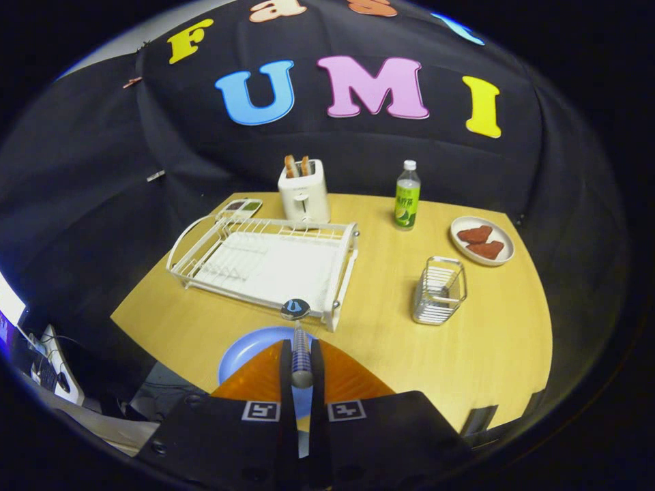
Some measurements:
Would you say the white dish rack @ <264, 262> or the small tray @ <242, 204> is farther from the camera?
the small tray

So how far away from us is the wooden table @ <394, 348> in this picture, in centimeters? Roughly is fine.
34cm

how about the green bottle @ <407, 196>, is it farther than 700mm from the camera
no

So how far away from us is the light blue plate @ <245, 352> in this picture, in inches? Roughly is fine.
13in

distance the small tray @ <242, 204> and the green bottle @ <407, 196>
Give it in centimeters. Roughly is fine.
57cm

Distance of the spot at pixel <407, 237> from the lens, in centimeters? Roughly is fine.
58cm

